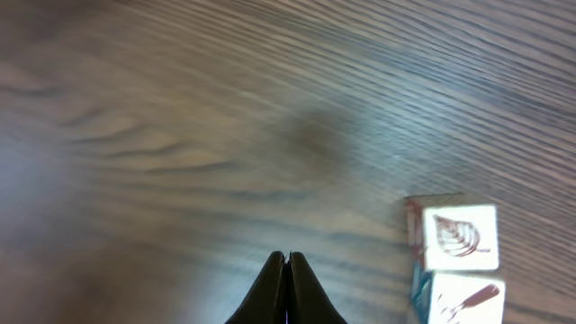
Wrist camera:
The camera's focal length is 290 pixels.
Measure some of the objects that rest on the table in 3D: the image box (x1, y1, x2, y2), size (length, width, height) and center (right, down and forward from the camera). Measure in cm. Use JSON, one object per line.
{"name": "white picture cube", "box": [406, 197, 500, 271], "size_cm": [3.2, 2.9, 3.1], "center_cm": [7.8, 3.2, 14.4]}

